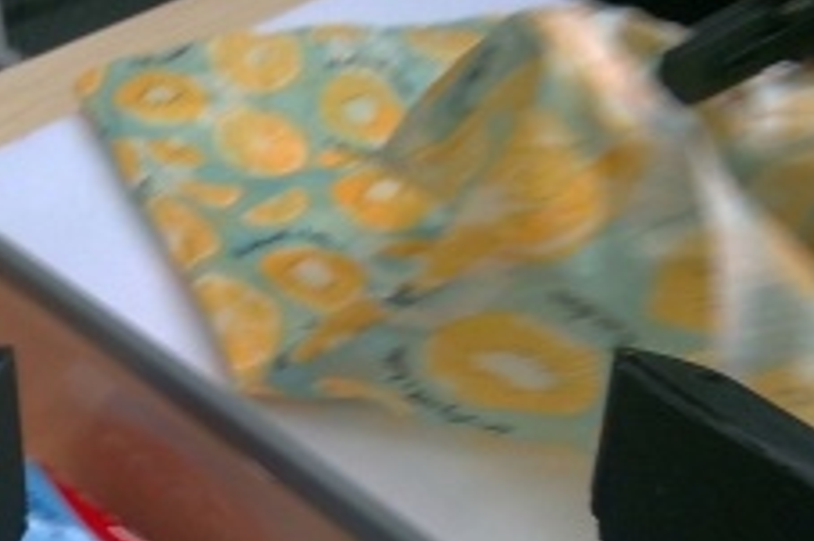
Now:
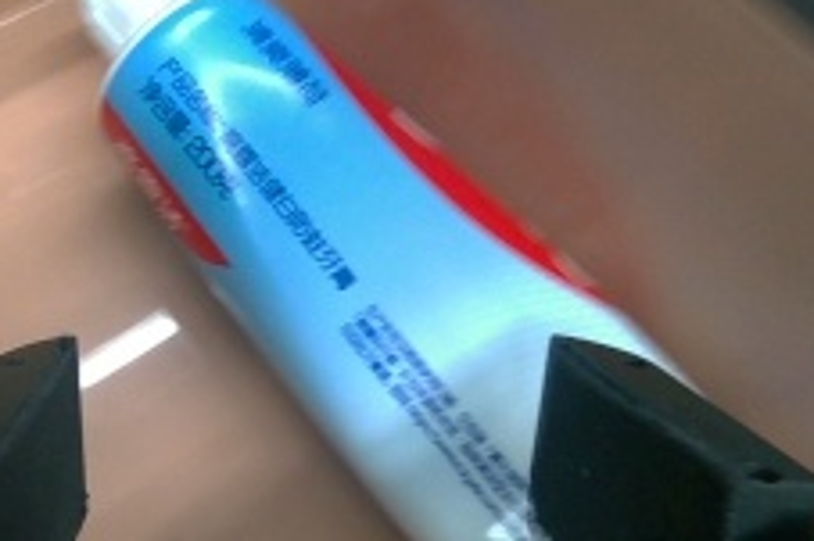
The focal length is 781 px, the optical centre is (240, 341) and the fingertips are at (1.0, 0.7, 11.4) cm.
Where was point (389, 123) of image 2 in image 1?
[110, 537]
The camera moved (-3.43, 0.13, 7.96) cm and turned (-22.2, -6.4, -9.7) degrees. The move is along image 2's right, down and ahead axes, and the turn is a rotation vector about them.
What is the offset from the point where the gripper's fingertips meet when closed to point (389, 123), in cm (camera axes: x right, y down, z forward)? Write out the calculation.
Match in image 1: (110, 537)
Lens distortion: small
With the camera's turn undone = (110, 537) rotated by (22.2, 6.4, 9.7) degrees = (196, 214)
Parallax in x = 196 - 389 = -193 px
Pixels from centre = 196 - 240 = -44 px
Depth = (focal length * move right - pixels from centre * move ahead) / parallax = (781 * (-3.43) - (-44) * 7.96) / (-193) = (-2678.83 - (-350.24)) / (-193) = -2328.59 / (-193) = 12.1 cm
Right of the camera = (x - centre x) * depth / focal length = (389 - 240) * 12.1 / 781 = 2.3 cm
Down from the camera = (y - centre y) * depth / focal length = (123 - 341) * 12.1 / 781 = -3.4 cm
From the fingertips = (right, down, depth) - fingertips = (2.3, -3.4, 12.1) - (1.0, 0.7, 11.4) = (1.3, -4.1, 0.7) cm
If I closed now, would that point be between the fingertips? no
